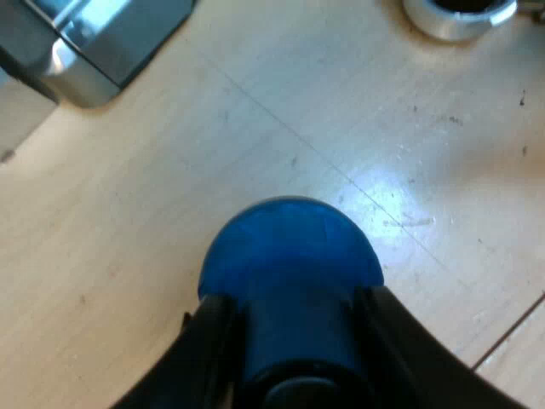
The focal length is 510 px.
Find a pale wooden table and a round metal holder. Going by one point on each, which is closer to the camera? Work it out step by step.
Pale wooden table: pixel (128, 256), depth ≈ 28.7 cm
Round metal holder: pixel (460, 18), depth ≈ 25.1 cm
Depths: 25.1 < 28.7
Answer: round metal holder
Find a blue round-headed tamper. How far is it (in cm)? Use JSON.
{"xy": [290, 256], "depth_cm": 12.5}
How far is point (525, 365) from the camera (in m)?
0.280
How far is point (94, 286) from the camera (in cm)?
28.7
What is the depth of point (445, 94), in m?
0.288
